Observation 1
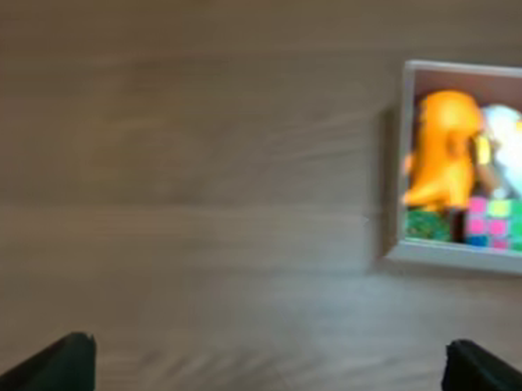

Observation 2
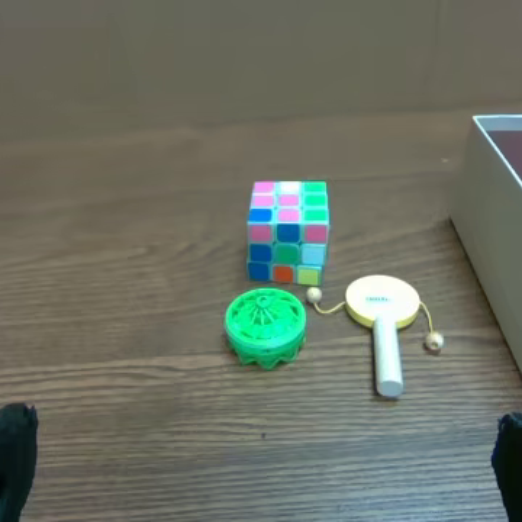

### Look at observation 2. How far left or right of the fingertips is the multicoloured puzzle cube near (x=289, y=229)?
1.4 centimeters to the right.

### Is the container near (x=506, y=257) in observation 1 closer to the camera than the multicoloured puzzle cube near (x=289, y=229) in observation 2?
No.

